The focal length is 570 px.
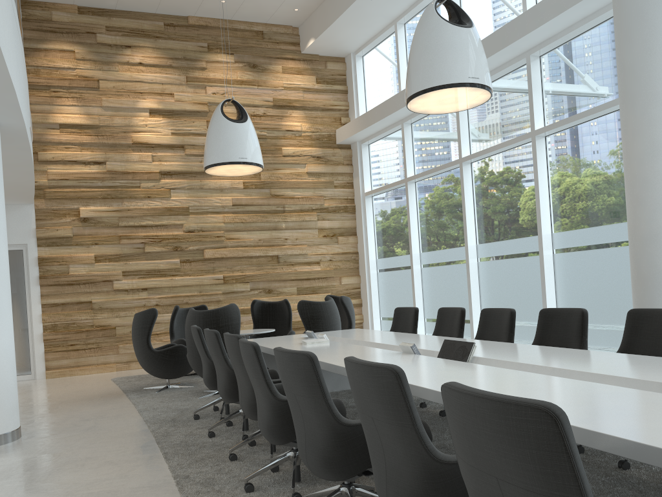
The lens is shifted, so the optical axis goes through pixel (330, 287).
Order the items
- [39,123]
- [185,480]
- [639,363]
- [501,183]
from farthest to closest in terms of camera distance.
[39,123] > [501,183] > [185,480] > [639,363]

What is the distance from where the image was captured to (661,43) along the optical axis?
17.5 ft

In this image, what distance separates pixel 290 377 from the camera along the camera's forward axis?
9.35 feet

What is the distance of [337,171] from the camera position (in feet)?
39.7

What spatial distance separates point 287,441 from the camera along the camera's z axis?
11.4 ft

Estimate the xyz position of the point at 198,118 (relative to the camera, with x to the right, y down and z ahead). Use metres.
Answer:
(-2.59, -3.31, 11.16)

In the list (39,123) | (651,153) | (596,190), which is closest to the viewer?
(651,153)

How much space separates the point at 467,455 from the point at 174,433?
13.9ft

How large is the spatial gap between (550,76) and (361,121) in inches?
168

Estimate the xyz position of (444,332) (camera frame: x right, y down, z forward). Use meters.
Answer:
(1.21, 0.47, 6.11)

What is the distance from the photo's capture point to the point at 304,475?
12.7ft

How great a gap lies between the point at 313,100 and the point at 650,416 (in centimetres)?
1094

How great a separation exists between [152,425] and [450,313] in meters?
3.26

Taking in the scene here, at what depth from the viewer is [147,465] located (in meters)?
4.40

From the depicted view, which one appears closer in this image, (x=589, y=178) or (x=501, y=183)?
(x=589, y=178)

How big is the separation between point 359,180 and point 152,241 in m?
4.37

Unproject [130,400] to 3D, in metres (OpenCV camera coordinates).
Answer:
(-2.54, 1.43, 7.28)

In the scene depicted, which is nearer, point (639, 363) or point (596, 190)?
point (639, 363)

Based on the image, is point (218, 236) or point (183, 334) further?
point (218, 236)

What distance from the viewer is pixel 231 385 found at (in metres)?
4.93

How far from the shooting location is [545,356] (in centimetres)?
363

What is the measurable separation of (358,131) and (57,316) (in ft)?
21.6

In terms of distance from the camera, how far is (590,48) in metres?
7.04
